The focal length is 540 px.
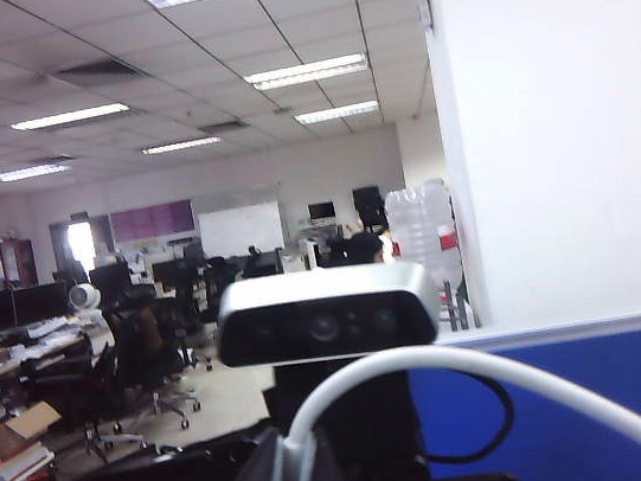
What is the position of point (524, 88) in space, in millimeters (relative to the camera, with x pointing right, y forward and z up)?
(581, 1510, 435)

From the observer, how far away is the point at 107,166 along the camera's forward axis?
573.6 centimetres

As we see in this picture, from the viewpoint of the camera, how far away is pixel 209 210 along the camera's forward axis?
18.331 feet

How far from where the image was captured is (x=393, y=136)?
5.496 metres

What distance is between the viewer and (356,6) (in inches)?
128.46

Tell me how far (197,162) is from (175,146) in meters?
0.276

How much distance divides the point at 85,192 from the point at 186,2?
3474 millimetres

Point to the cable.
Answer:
(505,405)

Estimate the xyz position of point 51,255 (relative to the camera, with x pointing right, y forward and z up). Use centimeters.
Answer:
(-283.8, 586.6, -15.4)

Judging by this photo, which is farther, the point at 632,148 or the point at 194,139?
the point at 194,139

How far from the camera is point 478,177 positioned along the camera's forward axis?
60.59 inches

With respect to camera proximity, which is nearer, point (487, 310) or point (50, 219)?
point (487, 310)

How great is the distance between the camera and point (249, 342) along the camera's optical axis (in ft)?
0.609

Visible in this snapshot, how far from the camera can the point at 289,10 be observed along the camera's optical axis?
125.81 inches

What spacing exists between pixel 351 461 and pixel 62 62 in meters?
3.839

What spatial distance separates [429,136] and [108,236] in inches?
135.50

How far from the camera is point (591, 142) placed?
4.877 feet

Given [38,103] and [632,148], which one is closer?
[632,148]
